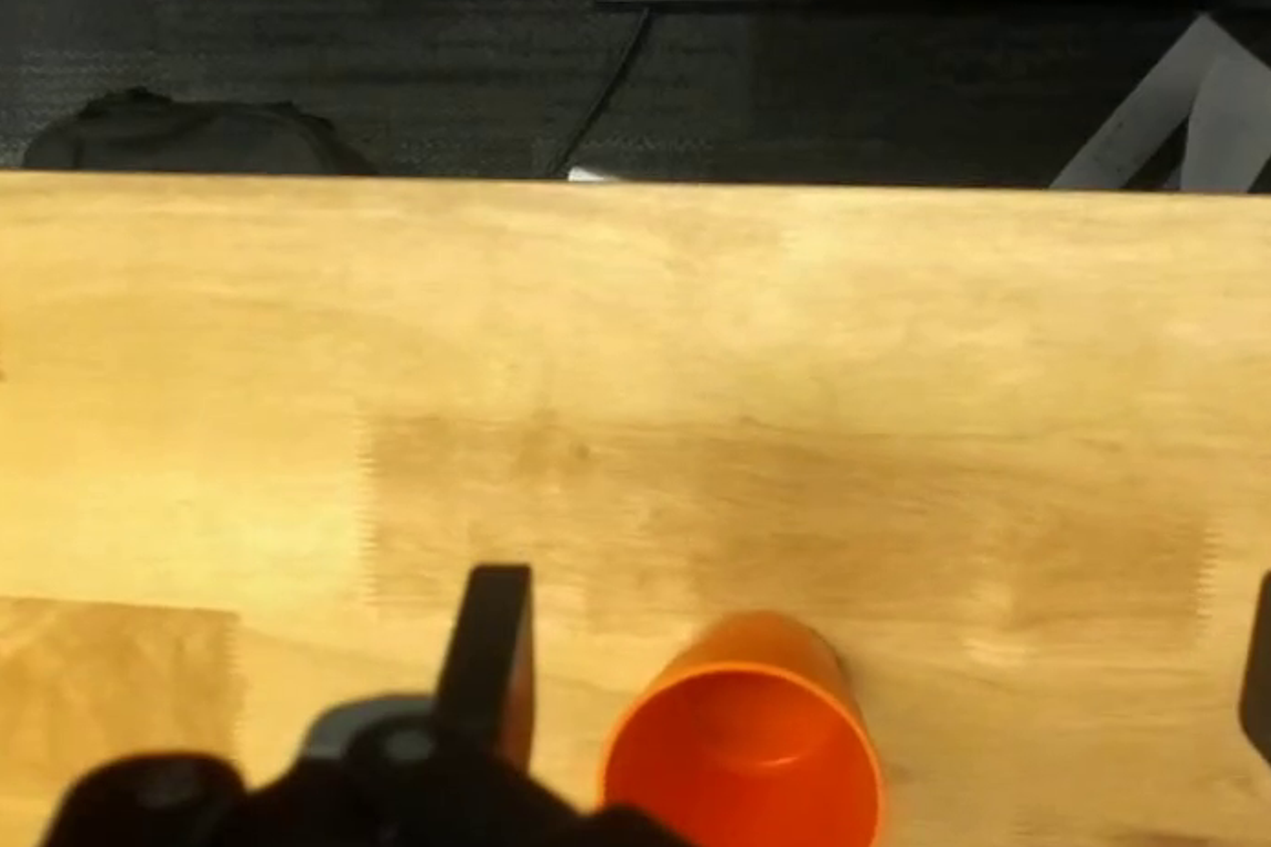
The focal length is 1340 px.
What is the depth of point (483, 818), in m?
0.103
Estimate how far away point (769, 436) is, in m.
0.427
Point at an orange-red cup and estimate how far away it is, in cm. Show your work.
Location: (761, 765)
Endpoints: (649, 685), (881, 813)
Size in pixels = sqrt((881 - 649)^2 + (813 - 685)^2) = 265 px
Physical size: about 8.2 cm
Depth = focal length * physical size / size in pixels = 1340 * 8.2 / 265 = 41.5 cm
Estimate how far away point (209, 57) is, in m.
1.207
